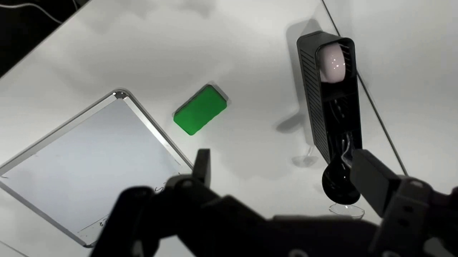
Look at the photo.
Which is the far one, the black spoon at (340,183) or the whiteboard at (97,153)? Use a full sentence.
For the black spoon at (340,183) versus the whiteboard at (97,153), the deeper object is the whiteboard.
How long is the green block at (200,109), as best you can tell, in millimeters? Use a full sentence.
Based on the photo, the length of the green block at (200,109) is estimated at 114 millimetres.
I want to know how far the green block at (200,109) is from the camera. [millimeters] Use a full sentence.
The green block at (200,109) has a depth from the camera of 527 millimetres.
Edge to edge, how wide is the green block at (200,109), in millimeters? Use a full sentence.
The real width of the green block at (200,109) is roughly 62 millimetres.
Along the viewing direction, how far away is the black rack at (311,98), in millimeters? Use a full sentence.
The depth of the black rack at (311,98) is 502 millimetres.
